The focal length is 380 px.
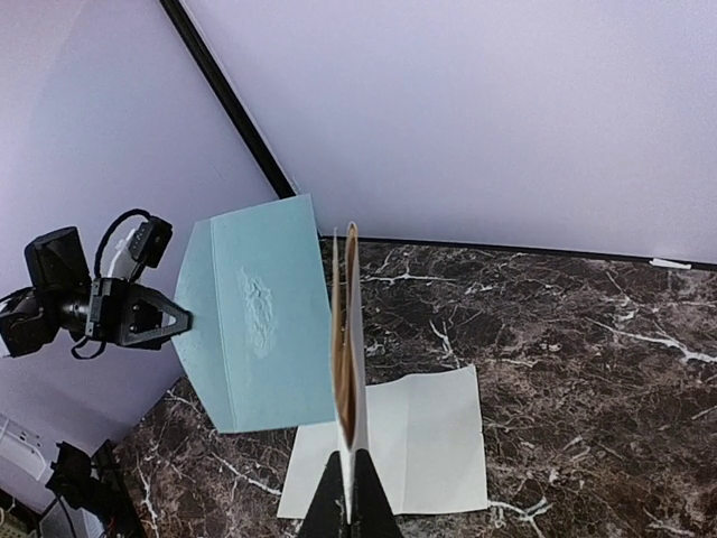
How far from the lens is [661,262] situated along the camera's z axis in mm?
411

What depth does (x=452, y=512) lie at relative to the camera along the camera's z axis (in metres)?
0.324

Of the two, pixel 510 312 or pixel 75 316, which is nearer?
pixel 75 316

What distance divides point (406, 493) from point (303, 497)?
0.435 feet

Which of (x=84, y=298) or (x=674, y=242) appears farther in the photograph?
(x=674, y=242)

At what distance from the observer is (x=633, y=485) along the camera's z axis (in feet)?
0.813

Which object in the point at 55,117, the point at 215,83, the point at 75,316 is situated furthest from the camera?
the point at 215,83

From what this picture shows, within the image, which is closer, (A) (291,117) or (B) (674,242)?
(B) (674,242)

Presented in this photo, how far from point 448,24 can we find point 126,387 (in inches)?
35.14

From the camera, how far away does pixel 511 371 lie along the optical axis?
424 mm

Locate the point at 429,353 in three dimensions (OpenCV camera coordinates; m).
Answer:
(0.112, 0.114, 0.510)

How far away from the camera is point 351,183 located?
2.566ft

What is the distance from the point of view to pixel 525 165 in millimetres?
502

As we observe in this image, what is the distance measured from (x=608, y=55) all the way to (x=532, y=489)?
475mm

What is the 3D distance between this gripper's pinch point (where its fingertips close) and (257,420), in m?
0.254

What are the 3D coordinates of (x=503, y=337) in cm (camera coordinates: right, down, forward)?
(20.3, 8.8, 46.8)

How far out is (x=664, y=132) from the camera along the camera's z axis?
331mm

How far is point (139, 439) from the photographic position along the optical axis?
0.641 metres

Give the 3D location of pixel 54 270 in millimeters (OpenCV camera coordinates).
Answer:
(-328, 1, 343)

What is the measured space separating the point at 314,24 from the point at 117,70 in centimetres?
44.1

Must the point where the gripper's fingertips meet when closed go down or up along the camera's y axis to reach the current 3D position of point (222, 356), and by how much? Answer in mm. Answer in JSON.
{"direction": "down", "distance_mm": 29}

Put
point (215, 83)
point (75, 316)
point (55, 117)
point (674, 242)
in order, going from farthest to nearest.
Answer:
point (215, 83)
point (55, 117)
point (674, 242)
point (75, 316)

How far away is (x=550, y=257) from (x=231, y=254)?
0.458 m

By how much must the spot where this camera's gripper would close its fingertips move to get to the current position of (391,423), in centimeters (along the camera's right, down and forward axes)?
(5.3, 13.5, 35.0)

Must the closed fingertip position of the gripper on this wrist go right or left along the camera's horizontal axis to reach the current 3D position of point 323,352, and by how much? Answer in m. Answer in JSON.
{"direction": "left", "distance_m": 0.022}

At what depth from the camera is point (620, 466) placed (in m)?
0.270

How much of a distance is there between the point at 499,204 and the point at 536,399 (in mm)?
322
